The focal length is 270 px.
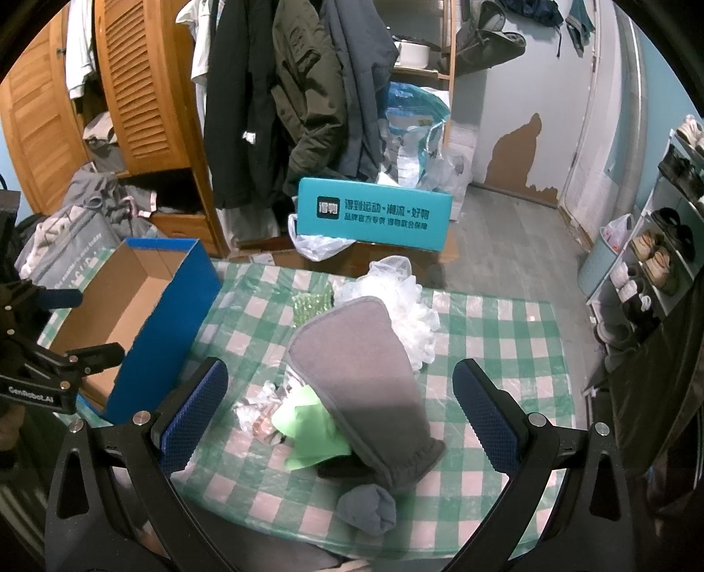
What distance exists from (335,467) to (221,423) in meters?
0.161

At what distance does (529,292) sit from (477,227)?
16.99 inches

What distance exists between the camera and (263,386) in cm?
32.1

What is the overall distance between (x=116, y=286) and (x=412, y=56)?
93.0cm

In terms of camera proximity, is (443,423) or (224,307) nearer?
(443,423)

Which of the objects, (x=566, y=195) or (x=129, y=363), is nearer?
(x=129, y=363)

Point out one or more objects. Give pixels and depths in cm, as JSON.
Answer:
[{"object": "checked tablecloth", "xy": [493, 348], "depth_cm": 37.0}, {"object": "rolled grey sock", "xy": [368, 511], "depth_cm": 19.3}, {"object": "light green cloth", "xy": [308, 436], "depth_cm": 25.7}]

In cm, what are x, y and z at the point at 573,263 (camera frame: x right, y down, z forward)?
(118.3, -10.6, 100.1)

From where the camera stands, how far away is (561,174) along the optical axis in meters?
1.175

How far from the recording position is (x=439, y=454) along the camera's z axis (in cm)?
22.6

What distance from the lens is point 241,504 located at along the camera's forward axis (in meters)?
0.222

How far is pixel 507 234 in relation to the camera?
1.151 m

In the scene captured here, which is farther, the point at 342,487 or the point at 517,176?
the point at 517,176

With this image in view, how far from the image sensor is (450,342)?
1.266 ft

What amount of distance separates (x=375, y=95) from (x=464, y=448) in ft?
2.106

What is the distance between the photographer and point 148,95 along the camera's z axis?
53.4 centimetres

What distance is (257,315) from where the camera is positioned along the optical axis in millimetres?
414

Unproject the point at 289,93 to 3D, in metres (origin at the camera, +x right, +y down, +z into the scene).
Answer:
(-0.129, -0.478, 0.548)
